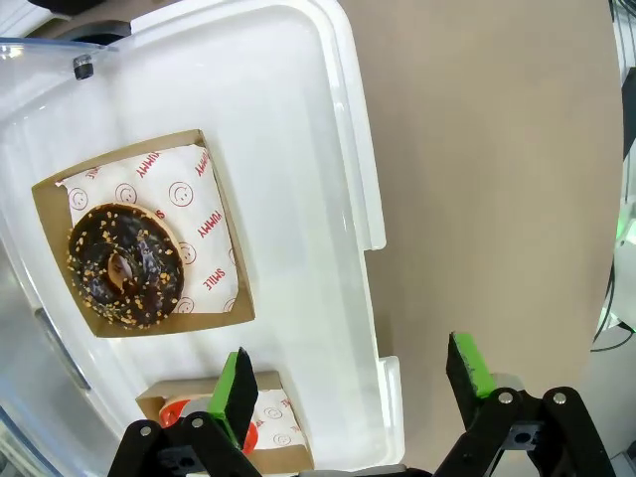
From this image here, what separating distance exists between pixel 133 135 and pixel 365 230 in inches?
6.58

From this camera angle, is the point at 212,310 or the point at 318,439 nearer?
the point at 212,310

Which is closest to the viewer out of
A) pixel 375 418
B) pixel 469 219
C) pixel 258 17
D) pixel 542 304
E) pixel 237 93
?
pixel 258 17

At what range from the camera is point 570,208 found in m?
0.254

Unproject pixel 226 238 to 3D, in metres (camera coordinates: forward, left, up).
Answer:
(0.247, 0.063, 0.003)

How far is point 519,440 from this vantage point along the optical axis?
83 mm

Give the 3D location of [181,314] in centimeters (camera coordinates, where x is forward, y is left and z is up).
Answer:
(25.3, 10.1, -5.4)

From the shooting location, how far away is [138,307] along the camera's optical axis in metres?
0.230

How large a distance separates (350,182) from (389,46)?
95 mm

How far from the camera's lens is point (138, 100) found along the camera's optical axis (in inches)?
8.05

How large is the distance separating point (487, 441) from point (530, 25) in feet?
0.886

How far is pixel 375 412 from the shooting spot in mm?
319

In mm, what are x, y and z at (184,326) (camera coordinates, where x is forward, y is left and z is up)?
(246, 96, -61)

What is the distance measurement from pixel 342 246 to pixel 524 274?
16.6cm

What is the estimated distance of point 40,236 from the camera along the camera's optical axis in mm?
239

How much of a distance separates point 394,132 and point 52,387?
34.8 centimetres

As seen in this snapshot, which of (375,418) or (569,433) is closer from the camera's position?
(569,433)

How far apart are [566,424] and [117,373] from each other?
13.56 inches

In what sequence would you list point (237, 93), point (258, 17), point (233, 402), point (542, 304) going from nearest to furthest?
1. point (233, 402)
2. point (258, 17)
3. point (237, 93)
4. point (542, 304)

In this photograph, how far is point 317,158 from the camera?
0.753ft

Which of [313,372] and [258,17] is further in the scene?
[313,372]

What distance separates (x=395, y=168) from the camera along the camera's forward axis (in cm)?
23.8

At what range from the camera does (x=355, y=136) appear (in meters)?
0.201
